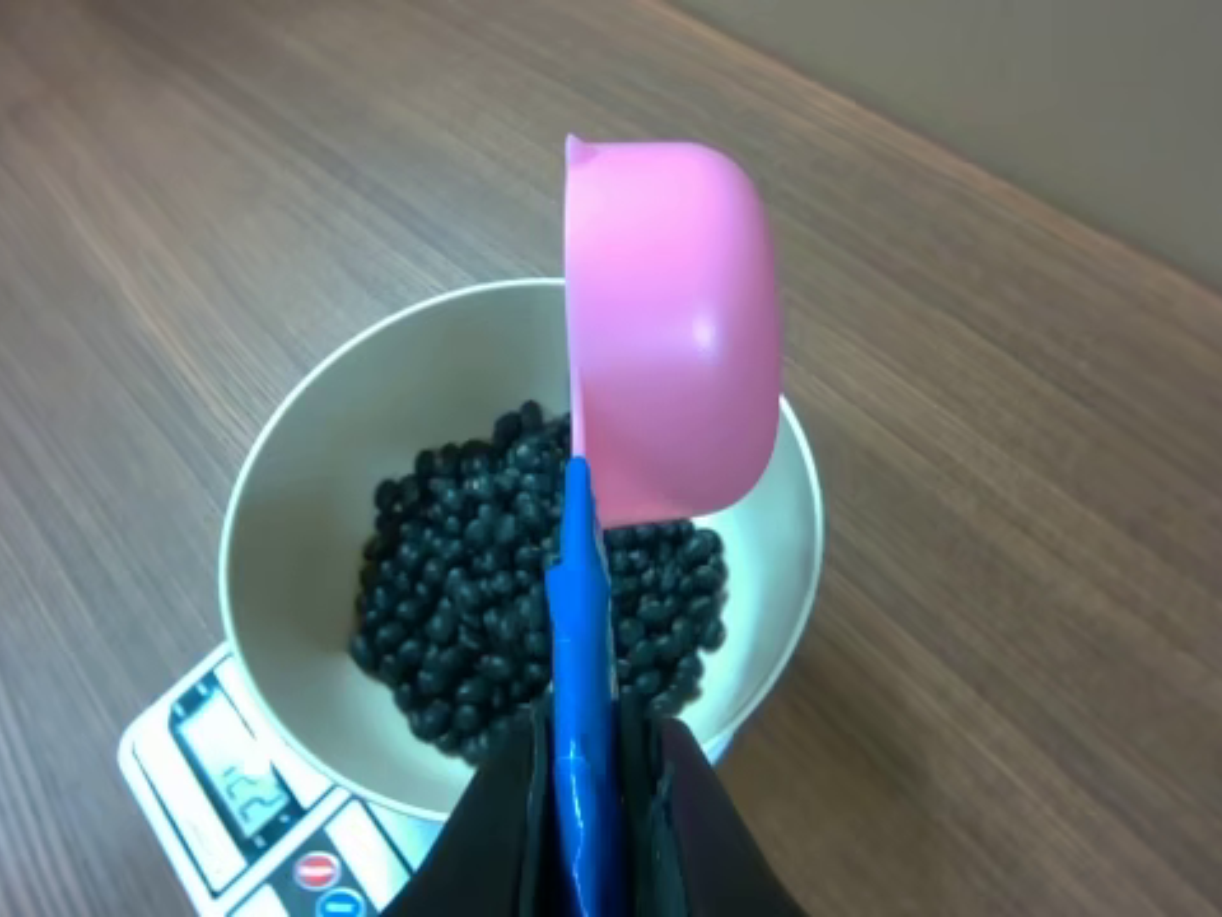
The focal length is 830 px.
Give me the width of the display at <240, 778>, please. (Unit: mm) 21 mm
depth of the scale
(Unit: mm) 267 mm
